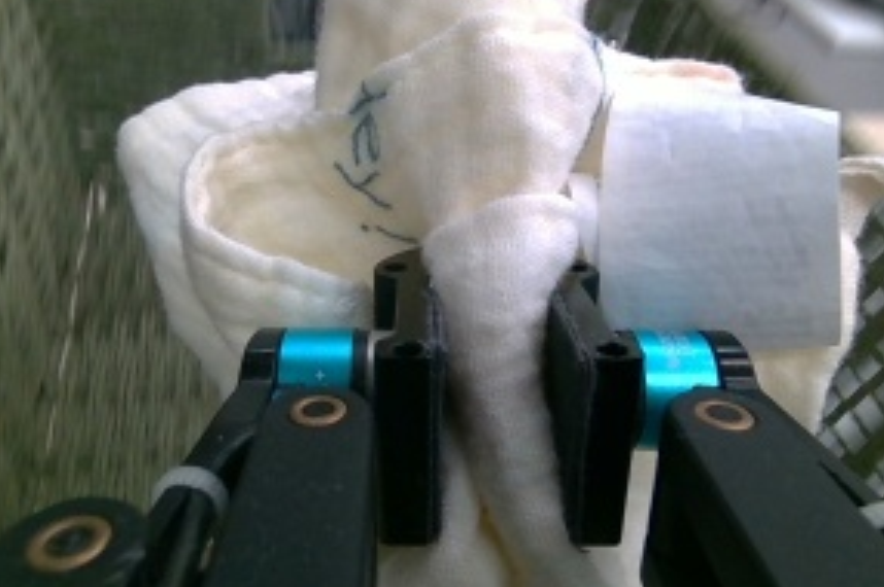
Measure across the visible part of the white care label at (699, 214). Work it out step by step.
True span ≈ 3.3 cm
Edges: (601, 214), (836, 214)
Span in pixels = 836 − 601 = 235 px
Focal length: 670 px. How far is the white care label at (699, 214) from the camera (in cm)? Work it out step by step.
Depth = focal length × true span ÷ span in pixels = 670 × 3.3 ÷ 235 = 9.4 cm
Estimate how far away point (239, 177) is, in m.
0.127
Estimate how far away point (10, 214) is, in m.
0.199
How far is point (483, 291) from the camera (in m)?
0.090
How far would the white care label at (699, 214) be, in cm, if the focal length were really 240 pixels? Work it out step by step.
Depth = focal length × true span ÷ span in pixels = 240 × 3.3 ÷ 235 = 3.4 cm
